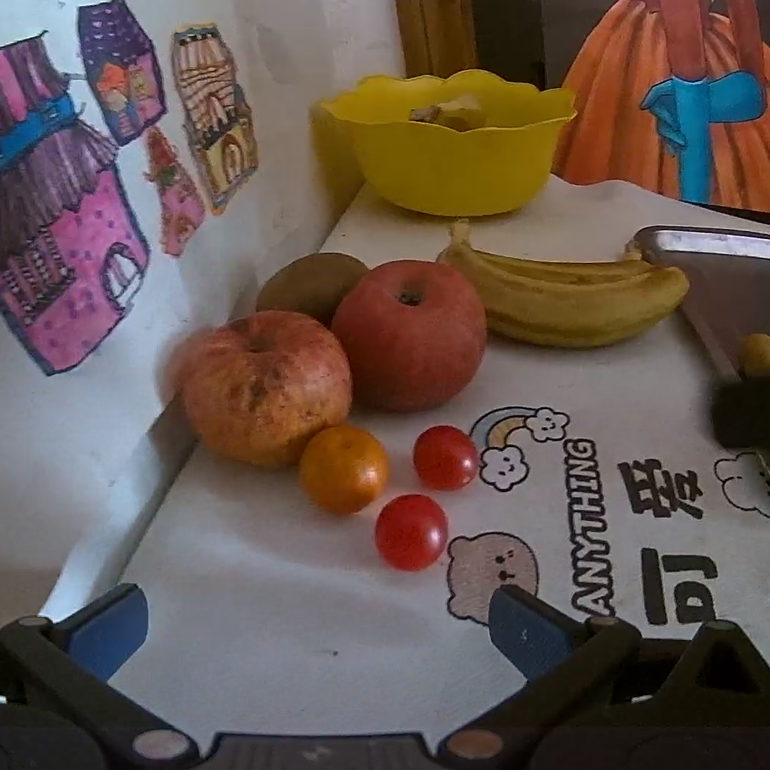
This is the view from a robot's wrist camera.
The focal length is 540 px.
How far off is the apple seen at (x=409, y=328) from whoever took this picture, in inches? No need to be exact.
8in
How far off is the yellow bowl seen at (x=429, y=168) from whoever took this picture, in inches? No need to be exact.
14in
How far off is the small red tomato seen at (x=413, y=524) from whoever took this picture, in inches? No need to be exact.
7in
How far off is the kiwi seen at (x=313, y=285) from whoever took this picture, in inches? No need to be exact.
10in
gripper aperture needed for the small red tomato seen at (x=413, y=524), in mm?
24mm
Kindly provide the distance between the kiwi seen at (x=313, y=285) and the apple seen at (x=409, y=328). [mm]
62mm
